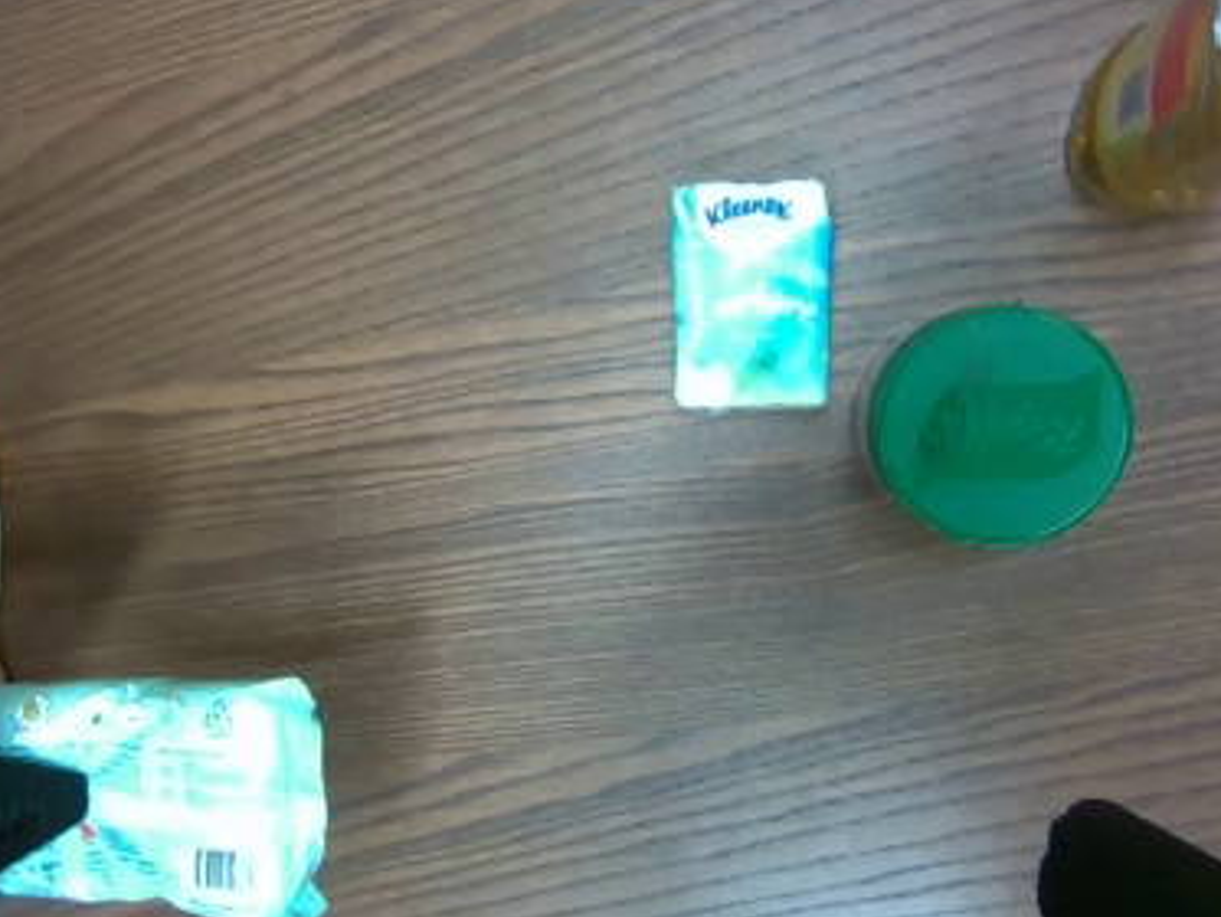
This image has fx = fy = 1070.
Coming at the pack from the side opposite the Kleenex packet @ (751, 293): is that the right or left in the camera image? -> Left.
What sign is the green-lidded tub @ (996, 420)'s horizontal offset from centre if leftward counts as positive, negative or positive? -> Negative.
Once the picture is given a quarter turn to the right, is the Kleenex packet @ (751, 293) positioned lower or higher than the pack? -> Lower.
